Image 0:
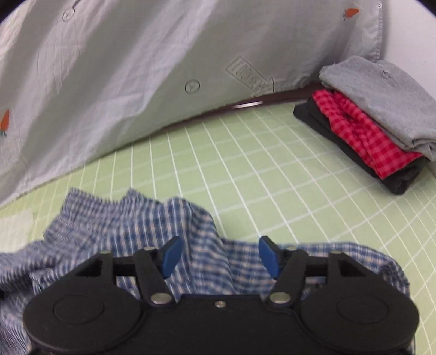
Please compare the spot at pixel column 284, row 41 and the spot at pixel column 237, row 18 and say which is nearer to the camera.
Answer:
The spot at pixel column 237, row 18
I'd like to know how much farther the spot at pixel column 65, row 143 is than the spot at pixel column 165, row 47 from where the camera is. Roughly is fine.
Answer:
45 millimetres
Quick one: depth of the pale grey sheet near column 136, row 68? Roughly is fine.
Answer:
288 millimetres
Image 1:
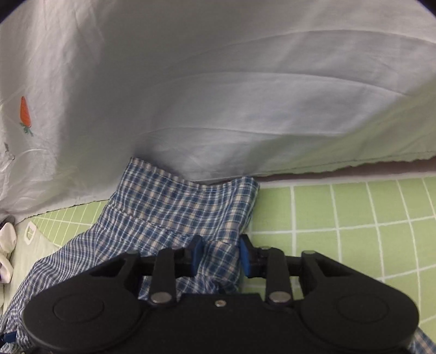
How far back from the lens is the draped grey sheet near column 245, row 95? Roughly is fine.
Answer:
123 millimetres
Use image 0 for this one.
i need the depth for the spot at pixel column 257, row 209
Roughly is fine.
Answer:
267 millimetres
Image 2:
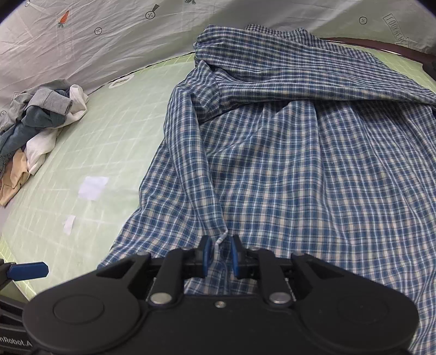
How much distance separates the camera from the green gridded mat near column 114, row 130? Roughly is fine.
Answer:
323 millimetres
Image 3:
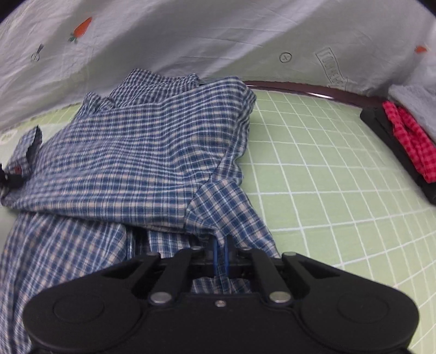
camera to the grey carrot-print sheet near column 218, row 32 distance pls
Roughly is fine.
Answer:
307 millimetres
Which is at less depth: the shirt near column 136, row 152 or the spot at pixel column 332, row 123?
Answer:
The shirt near column 136, row 152
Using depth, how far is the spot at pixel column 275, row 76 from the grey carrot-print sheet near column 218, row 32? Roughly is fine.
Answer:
153 millimetres
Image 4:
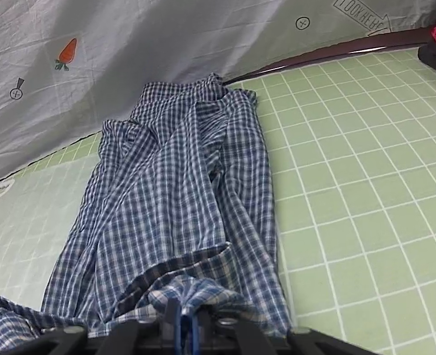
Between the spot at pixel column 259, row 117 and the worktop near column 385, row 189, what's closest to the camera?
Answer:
The worktop near column 385, row 189
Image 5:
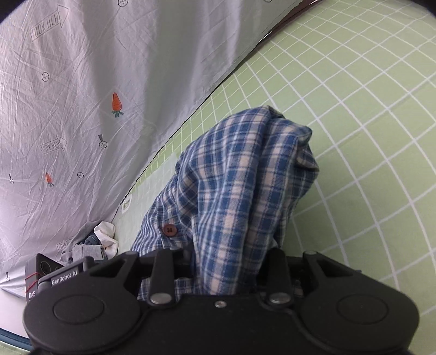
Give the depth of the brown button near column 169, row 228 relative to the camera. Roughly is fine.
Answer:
131 millimetres
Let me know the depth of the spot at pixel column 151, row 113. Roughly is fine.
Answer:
462 millimetres
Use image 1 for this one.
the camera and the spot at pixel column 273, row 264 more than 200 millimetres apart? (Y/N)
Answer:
N
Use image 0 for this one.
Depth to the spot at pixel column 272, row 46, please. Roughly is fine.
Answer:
315 millimetres
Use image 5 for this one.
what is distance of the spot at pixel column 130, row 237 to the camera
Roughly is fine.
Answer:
463 millimetres
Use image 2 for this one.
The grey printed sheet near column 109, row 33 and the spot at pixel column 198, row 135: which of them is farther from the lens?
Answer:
The grey printed sheet near column 109, row 33
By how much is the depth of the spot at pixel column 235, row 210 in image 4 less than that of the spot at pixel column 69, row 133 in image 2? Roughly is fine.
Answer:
61 millimetres
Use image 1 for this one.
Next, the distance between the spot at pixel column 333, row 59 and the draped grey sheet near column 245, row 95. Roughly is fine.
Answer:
63 millimetres
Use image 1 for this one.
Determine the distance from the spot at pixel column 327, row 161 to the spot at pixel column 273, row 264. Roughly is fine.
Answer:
113 millimetres
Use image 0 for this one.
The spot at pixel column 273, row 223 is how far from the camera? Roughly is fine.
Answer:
253 millimetres
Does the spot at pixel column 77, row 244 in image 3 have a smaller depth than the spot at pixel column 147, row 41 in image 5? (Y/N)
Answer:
Y
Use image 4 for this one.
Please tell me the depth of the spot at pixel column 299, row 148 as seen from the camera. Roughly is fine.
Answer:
429 millimetres
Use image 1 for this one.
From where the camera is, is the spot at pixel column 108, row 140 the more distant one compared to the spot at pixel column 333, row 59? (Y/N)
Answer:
Y
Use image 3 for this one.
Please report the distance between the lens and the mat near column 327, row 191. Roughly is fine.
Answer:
233 millimetres
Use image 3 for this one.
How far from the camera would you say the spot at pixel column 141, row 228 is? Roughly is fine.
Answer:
165 millimetres
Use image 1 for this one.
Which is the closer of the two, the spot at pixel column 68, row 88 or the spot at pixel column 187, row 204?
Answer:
The spot at pixel column 68, row 88
